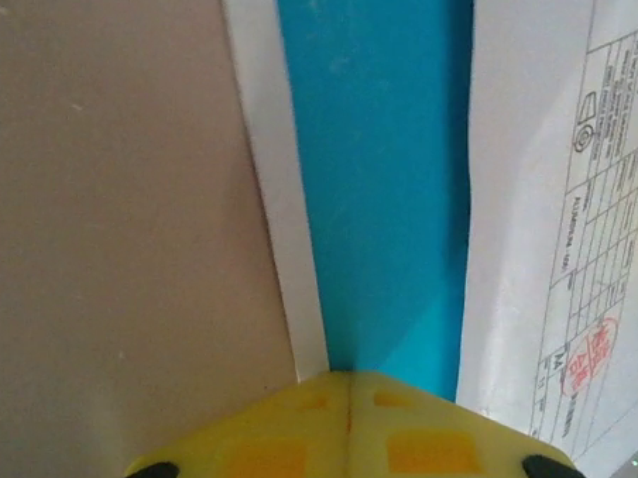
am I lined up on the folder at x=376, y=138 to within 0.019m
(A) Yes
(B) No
(B)
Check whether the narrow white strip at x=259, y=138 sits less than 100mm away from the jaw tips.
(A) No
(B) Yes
(B)
